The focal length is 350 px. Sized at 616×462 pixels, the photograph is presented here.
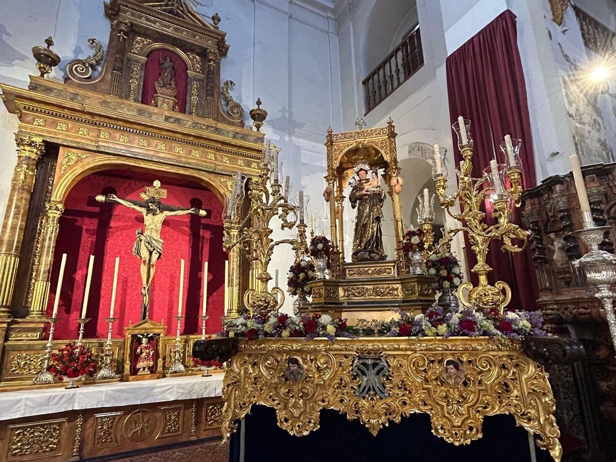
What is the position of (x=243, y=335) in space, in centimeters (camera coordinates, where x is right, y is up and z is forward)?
(-44, -71, 238)

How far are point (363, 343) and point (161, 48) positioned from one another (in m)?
6.42

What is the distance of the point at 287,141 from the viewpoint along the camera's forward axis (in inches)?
277

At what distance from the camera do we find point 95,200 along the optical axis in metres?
5.24

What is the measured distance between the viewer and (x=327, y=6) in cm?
866

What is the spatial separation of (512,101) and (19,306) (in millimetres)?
6462

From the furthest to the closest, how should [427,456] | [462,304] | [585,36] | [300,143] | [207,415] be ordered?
[300,143]
[585,36]
[207,415]
[462,304]
[427,456]

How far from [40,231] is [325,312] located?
403 centimetres

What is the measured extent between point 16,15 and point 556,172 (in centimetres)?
772

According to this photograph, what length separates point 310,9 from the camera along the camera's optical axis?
8501 millimetres

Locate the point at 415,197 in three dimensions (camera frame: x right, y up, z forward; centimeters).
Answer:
(220, 69, 724)

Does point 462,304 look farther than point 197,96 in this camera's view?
No

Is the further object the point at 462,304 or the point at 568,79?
the point at 568,79

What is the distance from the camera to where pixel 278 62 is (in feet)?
24.8

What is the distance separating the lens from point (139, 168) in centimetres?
529

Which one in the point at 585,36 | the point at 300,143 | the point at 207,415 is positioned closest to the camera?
the point at 207,415

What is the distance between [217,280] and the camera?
577cm

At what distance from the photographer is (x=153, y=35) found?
6.11m

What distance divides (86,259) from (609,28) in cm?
893

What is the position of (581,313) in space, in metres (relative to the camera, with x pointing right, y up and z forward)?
(2.07, -0.62, 2.68)

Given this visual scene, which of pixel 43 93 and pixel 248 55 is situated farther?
pixel 248 55

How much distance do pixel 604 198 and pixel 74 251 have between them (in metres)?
6.08

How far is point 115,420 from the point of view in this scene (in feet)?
12.1
